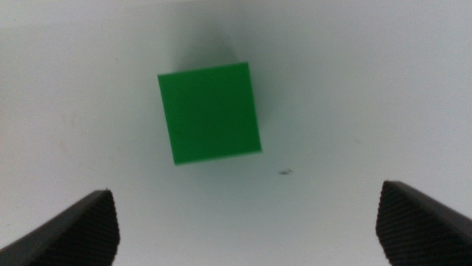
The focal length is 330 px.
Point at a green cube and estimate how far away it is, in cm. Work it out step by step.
Pixel: (207, 94)
Opposite edges: (202, 68), (216, 157)
Apparent size = sqrt((216 - 202)^2 + (157 - 68)^2) = 90 px
True size ≈ 4.8 cm
Depth = focal length * true size / apparent size = 330 * 4.8 / 90 = 17.6 cm
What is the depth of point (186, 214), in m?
0.232
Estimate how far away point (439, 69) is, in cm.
22.9
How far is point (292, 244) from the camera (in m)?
0.237
